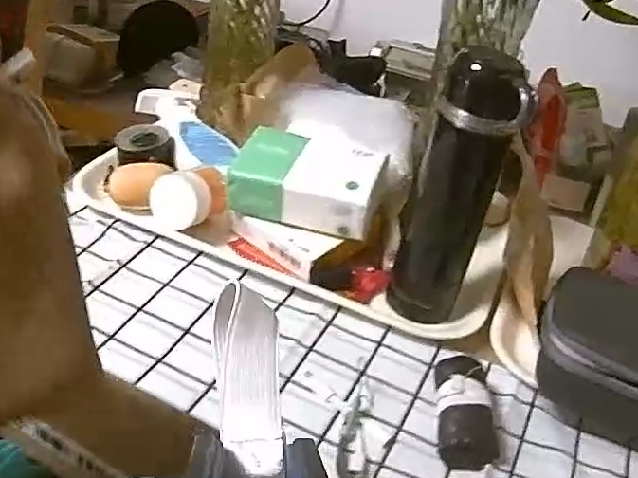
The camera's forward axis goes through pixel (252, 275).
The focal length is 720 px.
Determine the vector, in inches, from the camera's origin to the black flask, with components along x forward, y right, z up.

[19.5, 6.7, 5.2]

